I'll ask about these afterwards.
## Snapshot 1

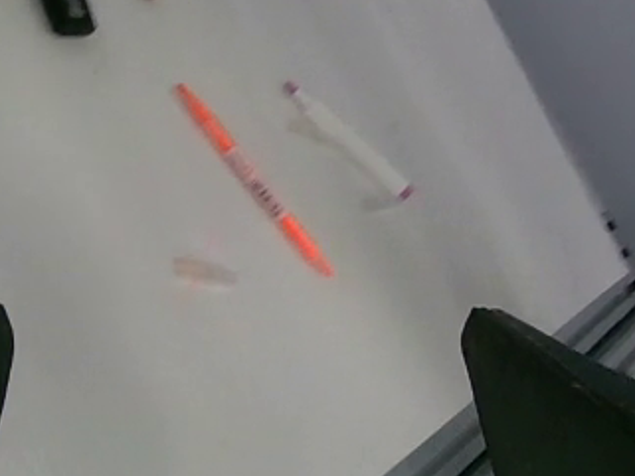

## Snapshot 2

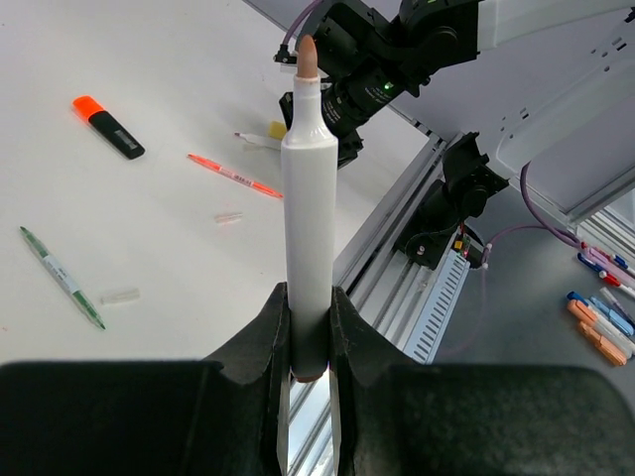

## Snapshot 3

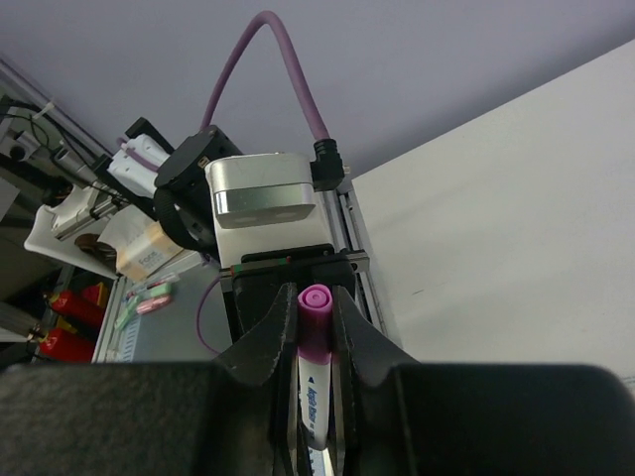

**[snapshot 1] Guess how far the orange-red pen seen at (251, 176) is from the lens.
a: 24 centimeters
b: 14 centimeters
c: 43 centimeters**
c: 43 centimeters

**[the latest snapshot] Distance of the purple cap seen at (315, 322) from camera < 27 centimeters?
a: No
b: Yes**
b: Yes

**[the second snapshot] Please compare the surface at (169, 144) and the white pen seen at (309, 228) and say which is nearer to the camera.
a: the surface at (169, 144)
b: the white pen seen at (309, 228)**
b: the white pen seen at (309, 228)

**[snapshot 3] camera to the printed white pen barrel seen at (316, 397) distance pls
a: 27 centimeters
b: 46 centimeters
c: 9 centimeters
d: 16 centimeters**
d: 16 centimeters

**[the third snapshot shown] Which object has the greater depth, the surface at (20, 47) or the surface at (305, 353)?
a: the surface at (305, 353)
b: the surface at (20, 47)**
b: the surface at (20, 47)

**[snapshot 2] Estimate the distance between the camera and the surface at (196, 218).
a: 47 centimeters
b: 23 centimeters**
a: 47 centimeters

